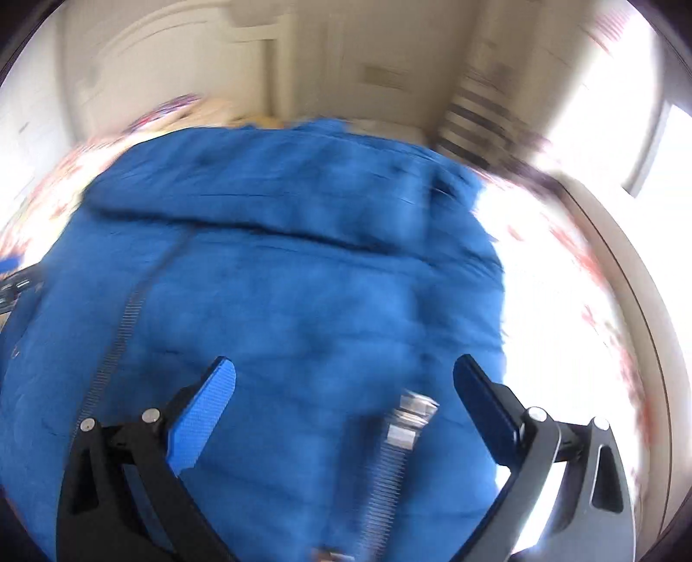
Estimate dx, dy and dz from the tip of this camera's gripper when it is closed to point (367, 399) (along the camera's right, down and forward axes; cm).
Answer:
(1.1, 2.4, 0.2)

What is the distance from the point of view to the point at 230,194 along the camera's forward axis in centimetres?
20.2

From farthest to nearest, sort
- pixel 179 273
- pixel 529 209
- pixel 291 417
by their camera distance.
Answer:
1. pixel 529 209
2. pixel 179 273
3. pixel 291 417

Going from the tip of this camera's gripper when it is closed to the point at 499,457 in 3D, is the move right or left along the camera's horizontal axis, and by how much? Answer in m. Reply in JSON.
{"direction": "right", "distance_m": 0.048}

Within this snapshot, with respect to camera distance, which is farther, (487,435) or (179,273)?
(179,273)

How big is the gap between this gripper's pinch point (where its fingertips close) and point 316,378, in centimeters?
2.1

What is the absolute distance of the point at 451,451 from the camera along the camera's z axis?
0.11 meters

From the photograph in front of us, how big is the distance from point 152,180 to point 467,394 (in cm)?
33.2

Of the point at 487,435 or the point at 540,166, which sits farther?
the point at 540,166

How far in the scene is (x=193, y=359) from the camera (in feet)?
0.43

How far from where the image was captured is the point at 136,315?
0.479 feet

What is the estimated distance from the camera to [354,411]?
0.13 m

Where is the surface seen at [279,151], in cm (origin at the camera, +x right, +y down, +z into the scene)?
(-6.5, -13.2, 23.6)

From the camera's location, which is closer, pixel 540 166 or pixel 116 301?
pixel 116 301

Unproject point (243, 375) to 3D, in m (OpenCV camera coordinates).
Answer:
(-0.054, 0.048, 0.129)

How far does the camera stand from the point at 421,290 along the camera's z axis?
0.17m

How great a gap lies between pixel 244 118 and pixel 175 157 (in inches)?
34.66

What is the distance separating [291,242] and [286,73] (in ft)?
3.33

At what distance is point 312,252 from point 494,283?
0.14 m

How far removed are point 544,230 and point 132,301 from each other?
1.537ft

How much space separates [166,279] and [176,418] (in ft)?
0.47

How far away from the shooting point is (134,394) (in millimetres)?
110

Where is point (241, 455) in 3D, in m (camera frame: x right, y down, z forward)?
(-0.050, 0.082, 0.102)

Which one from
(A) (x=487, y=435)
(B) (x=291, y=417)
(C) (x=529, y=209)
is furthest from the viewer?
(C) (x=529, y=209)

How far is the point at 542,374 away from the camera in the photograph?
6.31 inches

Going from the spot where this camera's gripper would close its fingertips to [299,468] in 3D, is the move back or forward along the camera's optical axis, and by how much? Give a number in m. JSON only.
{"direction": "back", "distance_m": 0.025}

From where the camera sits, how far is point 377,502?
0.322 ft
